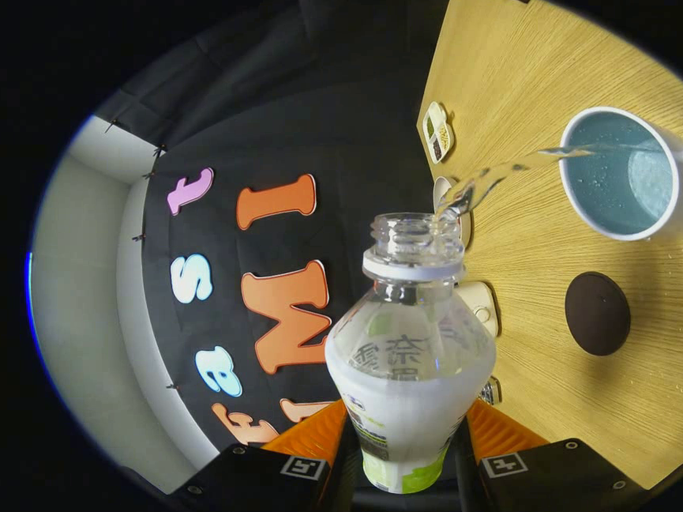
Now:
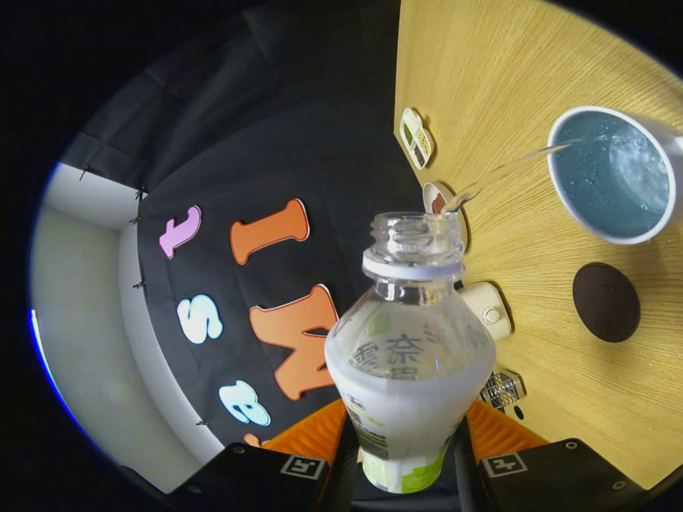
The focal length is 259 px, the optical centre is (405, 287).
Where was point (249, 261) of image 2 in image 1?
[251, 227]
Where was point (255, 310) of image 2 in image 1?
[247, 277]
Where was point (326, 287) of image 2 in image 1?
[322, 263]
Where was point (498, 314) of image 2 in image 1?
[487, 314]
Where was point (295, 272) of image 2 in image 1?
[294, 245]
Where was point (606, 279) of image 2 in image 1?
[600, 290]
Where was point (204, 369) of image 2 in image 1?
[186, 330]
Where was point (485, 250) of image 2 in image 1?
[484, 250]
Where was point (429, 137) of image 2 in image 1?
[451, 132]
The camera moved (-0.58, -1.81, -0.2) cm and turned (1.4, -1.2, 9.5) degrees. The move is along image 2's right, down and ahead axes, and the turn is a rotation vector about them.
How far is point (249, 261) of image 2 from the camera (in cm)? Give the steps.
Match in image 1: (251, 227)
Lens distortion: too large to triangulate
Depth by eye ≈ 77.0 cm
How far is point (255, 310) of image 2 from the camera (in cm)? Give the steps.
Match in image 1: (247, 277)
Lens distortion: too large to triangulate
Depth by eye ≈ 75.1 cm
